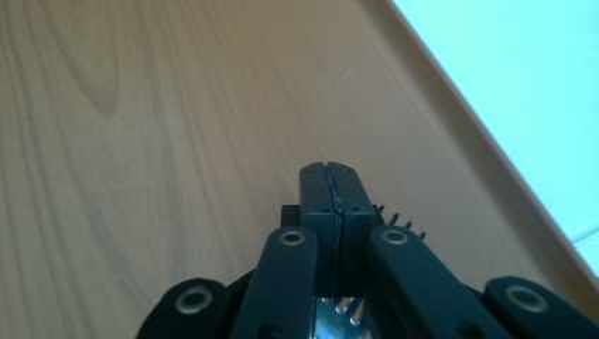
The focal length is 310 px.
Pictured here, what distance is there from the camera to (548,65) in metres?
0.158

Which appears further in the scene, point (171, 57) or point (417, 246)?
point (171, 57)

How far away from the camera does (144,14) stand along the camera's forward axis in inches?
6.73

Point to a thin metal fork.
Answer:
(394,221)

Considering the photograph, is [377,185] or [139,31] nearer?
[377,185]

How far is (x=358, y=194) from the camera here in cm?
8.4

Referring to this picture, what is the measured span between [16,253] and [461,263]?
18.3 centimetres

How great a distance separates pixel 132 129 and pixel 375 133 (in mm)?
116

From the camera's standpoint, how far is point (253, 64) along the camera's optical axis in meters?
0.158

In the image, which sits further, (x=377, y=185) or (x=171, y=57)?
(x=171, y=57)

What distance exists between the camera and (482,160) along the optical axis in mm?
137

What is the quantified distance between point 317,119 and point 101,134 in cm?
10.4

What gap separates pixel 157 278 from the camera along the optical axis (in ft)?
0.404

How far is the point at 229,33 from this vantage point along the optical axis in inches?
6.52

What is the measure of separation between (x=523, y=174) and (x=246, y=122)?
129 millimetres

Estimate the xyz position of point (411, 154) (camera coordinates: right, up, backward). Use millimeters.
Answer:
(51, 7, -139)

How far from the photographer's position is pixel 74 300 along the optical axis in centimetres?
12.1

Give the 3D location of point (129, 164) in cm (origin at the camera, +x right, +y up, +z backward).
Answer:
(-7.8, 0.2, -14.0)
